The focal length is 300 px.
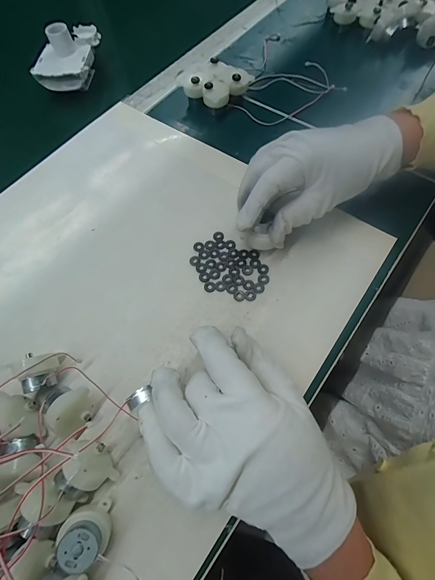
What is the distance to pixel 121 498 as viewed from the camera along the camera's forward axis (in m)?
0.21

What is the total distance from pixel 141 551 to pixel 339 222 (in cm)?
32.1

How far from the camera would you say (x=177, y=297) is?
0.28 metres

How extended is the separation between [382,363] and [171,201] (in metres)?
0.30

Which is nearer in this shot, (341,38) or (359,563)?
(359,563)

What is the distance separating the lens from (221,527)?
200 mm

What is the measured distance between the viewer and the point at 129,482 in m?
0.21

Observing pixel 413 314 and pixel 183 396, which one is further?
pixel 413 314

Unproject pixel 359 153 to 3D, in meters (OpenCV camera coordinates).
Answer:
(0.119, -0.114, 0.255)

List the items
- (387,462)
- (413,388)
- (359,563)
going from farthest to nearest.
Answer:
(413,388) → (387,462) → (359,563)

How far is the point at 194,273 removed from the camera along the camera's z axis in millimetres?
289

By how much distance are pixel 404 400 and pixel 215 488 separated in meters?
0.22

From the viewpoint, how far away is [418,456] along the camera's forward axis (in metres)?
0.22

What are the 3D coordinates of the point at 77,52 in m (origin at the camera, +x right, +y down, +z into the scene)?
(-0.181, -0.307, 0.405)

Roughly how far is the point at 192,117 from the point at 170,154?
8.4 centimetres

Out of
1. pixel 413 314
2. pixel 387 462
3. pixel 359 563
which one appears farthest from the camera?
pixel 413 314

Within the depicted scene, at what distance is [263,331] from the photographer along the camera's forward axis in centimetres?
26.1

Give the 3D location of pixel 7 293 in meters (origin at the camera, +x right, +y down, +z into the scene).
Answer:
(-0.199, 0.003, 0.286)

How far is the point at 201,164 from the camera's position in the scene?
349 mm

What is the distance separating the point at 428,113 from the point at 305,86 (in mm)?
192

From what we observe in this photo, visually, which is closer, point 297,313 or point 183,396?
point 183,396

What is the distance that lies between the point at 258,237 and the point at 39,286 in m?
0.21

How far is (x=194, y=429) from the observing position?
183 mm
